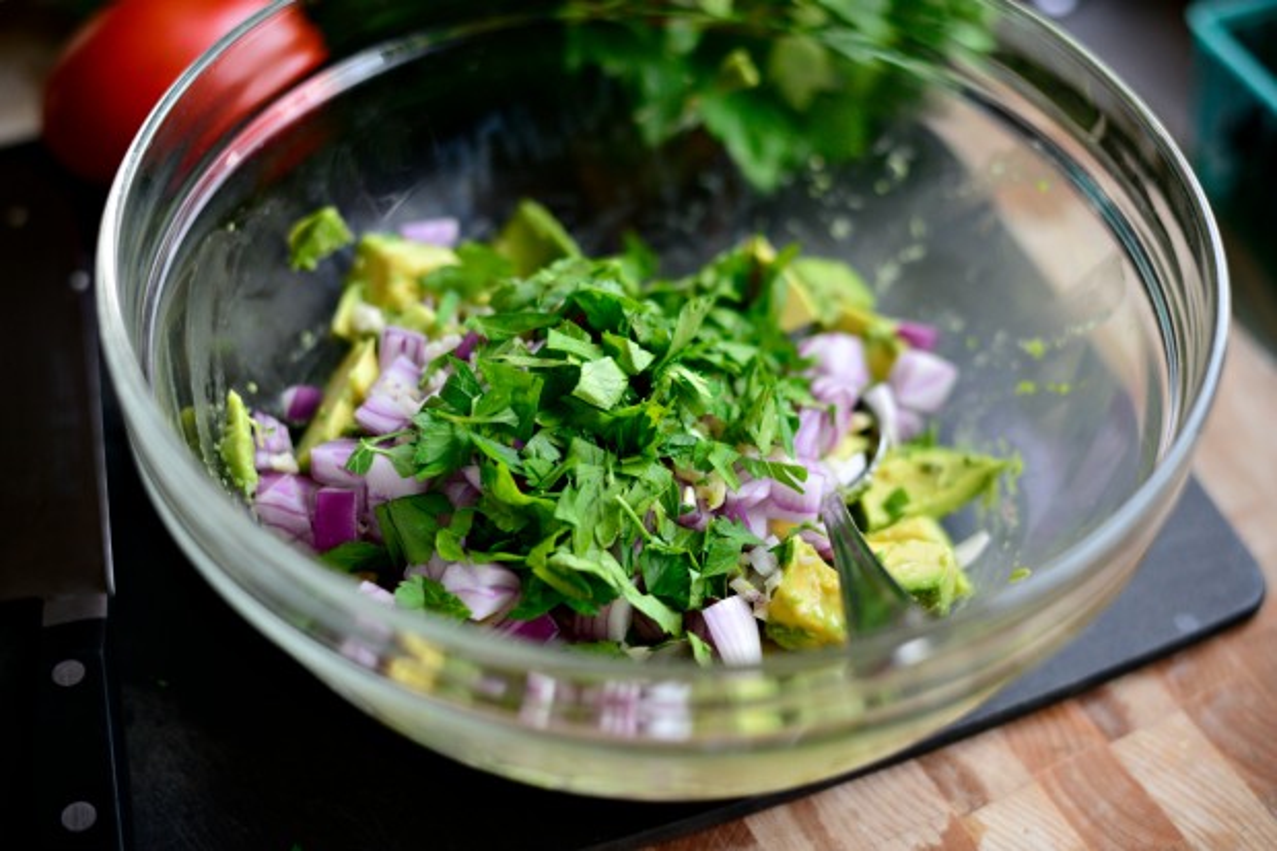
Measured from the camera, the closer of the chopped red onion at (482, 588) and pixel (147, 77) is the chopped red onion at (482, 588).
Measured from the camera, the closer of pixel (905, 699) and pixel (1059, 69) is pixel (905, 699).
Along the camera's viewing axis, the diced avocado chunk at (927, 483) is 47 cm out.
